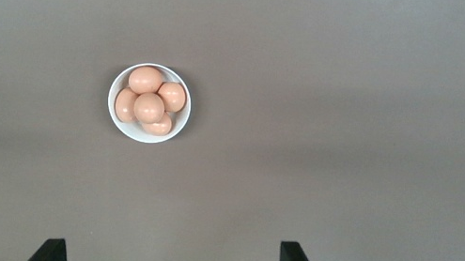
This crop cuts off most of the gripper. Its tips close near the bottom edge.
the smooth brown egg at pixel (126, 99) left/right of gripper = left
left or right from the fingertips to the bowl at pixel (132, 130) = left
fingertip approach distance the bowl at pixel (132, 130) (m) = 0.389
